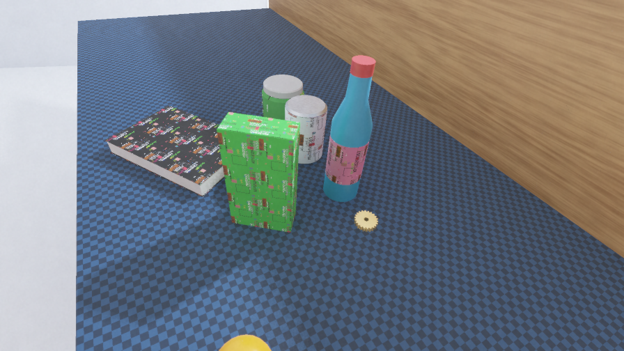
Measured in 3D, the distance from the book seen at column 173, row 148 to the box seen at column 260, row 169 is 9.7 in.
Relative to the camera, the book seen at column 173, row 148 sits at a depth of 21.7 in.
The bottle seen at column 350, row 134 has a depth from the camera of 16.9 in.
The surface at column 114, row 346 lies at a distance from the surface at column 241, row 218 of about 8.2 in.
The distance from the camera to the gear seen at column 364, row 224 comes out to 18.9 in.
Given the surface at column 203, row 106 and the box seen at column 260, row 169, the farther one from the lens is the surface at column 203, row 106.
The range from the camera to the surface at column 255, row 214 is 17.8 in.
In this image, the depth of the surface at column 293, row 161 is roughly 14.8 in.
